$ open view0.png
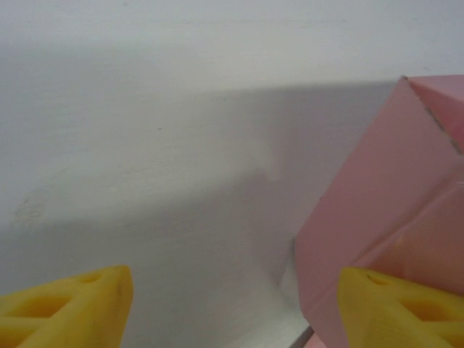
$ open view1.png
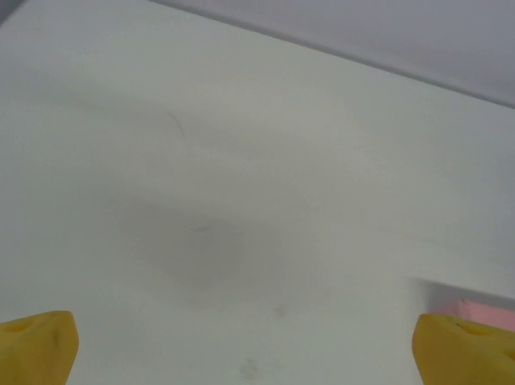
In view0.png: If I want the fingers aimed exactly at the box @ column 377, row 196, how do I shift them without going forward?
44 mm to the right, then 27 mm up

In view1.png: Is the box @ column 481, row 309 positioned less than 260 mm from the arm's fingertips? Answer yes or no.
no

